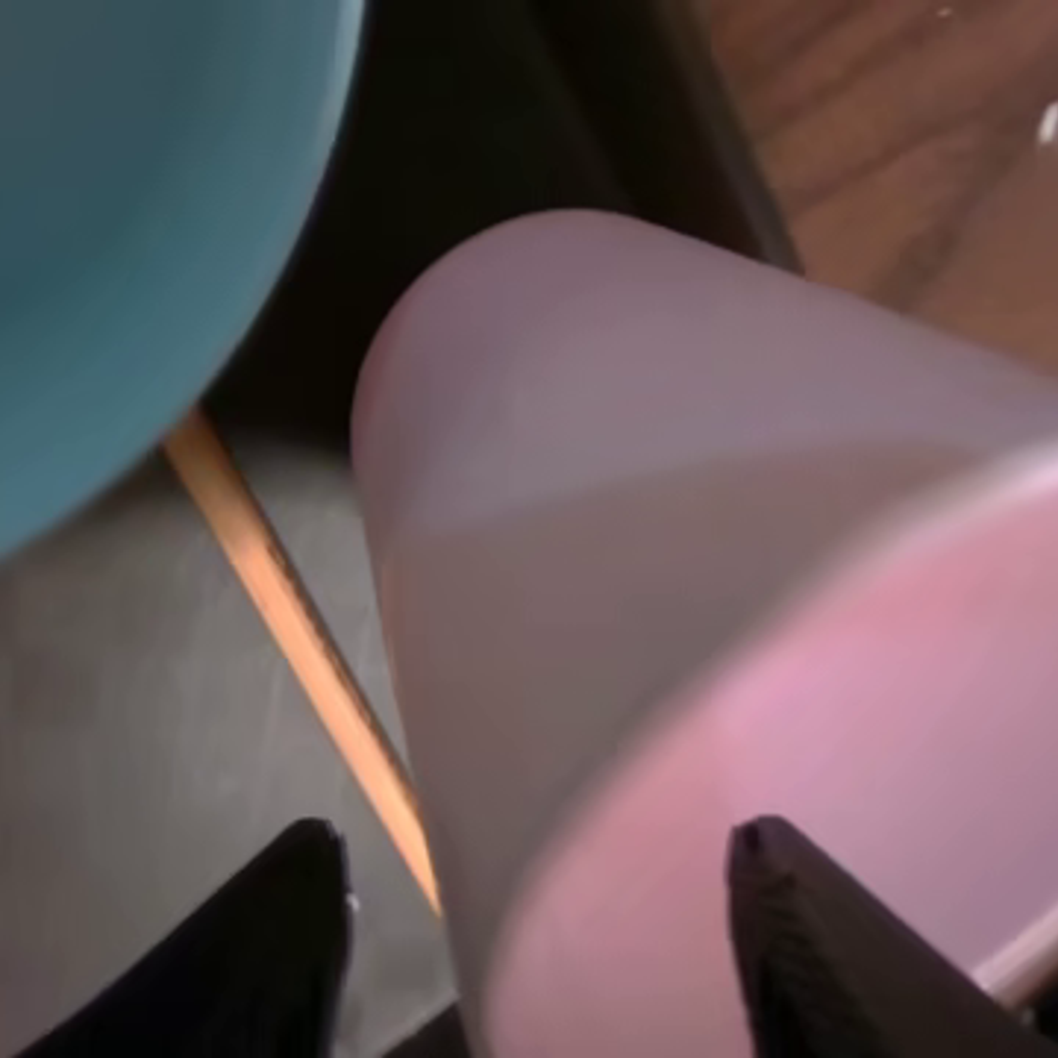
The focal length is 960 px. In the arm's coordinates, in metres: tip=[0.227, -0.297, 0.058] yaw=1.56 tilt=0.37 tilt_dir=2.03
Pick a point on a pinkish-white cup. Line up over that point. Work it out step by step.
Pinkish-white cup: pixel (812, 574)
Going straight down, the gripper lands at: (396, 632)
Gap right in the picture ≈ 0.009 m
Gap up in the picture ≈ 0.040 m
Picture right, in the arm's axes = (cos(yaw), sin(yaw)) = (cos(1.56), sin(1.56)) = (0.011, 1.000)
Picture up, in the arm's axes = (-sin(yaw), cos(yaw)) = (-1.000, 0.011)
Move = gap right * picture right + gap up * picture up = 0.009 * (0.011, 1.000) + 0.040 * (-1.000, 0.011) = (-0.040, 0.009) m
New position = tip + move = (0.227, -0.297) + (-0.040, 0.009) = (0.187, -0.288) m
Distance to move = sqrt((-0.040)^2 + 0.009^2) = 0.041 m
Lined up to begin with (within 0.02 m)? 0.041 >= 0.02, so no
